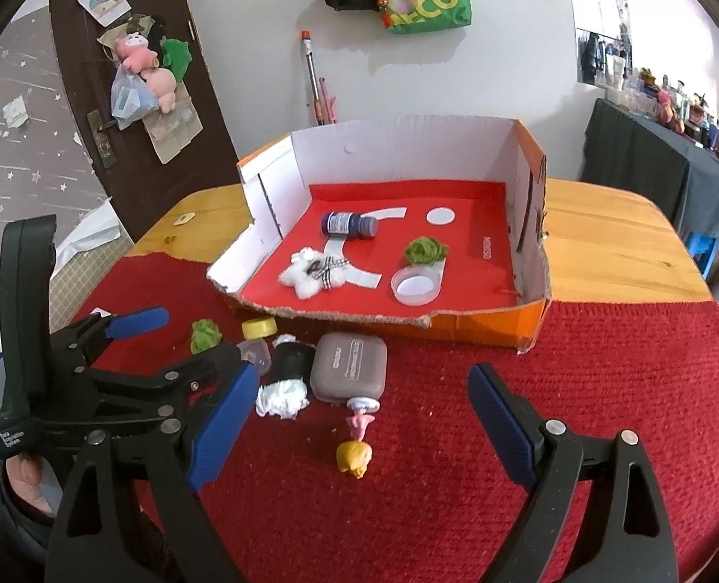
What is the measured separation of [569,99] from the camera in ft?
2.553

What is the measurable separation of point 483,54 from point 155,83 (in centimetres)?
132.9

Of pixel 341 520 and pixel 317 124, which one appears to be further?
pixel 317 124

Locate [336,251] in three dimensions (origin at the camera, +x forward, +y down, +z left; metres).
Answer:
(0.308, -0.042, 0.024)

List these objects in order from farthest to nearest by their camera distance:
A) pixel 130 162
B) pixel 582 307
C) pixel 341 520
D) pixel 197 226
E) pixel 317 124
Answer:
1. pixel 317 124
2. pixel 130 162
3. pixel 197 226
4. pixel 582 307
5. pixel 341 520

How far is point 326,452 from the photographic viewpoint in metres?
0.168

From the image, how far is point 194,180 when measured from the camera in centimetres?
123.6

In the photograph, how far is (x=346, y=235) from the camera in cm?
31.0

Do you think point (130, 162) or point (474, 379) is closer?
point (474, 379)

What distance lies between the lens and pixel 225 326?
26.4 centimetres

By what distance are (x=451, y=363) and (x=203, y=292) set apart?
27.6 cm

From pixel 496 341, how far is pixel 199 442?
0.184 meters

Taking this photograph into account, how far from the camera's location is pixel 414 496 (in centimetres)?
13.8

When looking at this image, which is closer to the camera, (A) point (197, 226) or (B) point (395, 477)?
(B) point (395, 477)

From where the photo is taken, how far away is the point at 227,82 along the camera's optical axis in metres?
1.145

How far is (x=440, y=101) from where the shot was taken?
3.293ft

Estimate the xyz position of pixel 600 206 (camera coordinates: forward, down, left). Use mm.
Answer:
(290, -114, -328)

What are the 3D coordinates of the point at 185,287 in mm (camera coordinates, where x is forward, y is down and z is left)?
(327, -5, 220)

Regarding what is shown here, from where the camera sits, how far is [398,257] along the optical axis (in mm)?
283

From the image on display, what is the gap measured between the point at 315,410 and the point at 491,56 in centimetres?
127.5

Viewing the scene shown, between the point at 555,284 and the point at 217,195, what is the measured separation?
60.4cm

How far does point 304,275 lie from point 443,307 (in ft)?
0.404

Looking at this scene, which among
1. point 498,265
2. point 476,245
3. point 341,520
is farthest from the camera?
point 476,245
